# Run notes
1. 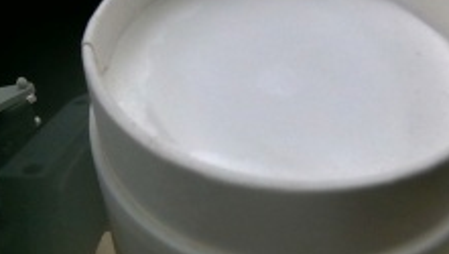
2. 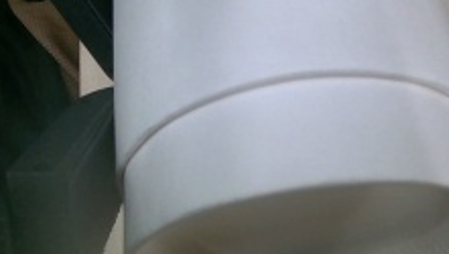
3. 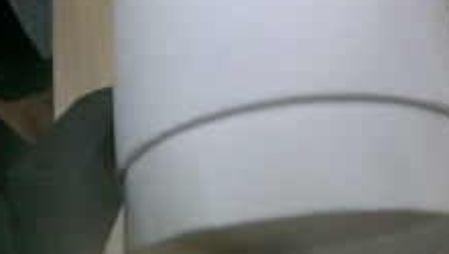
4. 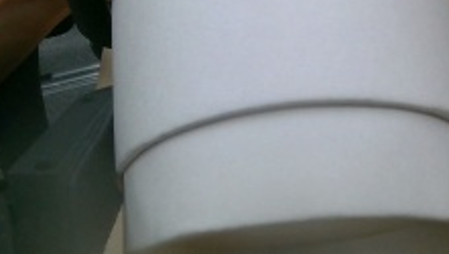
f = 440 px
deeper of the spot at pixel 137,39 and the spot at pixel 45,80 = the spot at pixel 45,80
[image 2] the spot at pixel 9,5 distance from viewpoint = 12 inches
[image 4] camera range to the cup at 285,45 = 2 inches
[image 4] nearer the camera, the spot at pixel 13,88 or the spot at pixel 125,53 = the spot at pixel 125,53
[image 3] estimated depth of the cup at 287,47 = 2 inches
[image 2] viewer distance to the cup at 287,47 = 2 inches
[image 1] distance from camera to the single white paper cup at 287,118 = 3 inches
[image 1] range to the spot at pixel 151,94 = 3 inches
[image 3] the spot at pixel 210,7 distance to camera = 2 inches
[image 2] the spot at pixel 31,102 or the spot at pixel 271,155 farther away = the spot at pixel 31,102
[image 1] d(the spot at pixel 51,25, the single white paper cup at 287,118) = 46 inches
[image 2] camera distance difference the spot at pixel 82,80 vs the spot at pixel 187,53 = 6 inches
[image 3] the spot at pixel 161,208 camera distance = 2 inches
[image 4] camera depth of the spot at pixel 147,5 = 3 inches
